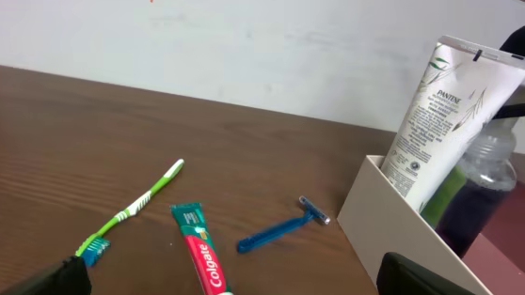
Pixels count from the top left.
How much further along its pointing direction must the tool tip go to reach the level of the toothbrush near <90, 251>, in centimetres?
13.7 cm
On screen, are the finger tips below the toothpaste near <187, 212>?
yes
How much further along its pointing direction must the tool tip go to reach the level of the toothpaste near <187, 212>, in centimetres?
19.7 cm
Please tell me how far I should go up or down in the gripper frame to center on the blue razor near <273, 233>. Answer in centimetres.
down: 13.8 cm
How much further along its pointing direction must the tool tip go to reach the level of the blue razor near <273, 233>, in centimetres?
18.7 cm
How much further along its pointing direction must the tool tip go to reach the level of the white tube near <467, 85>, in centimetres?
16.9 cm
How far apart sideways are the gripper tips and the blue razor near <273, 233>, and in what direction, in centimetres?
right: 5.0 cm
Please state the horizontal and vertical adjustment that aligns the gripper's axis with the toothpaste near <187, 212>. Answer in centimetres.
left: 4.1 cm, down: 11.8 cm
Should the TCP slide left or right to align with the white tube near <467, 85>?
right
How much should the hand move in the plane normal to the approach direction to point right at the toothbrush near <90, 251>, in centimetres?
left: 12.1 cm, down: 11.8 cm
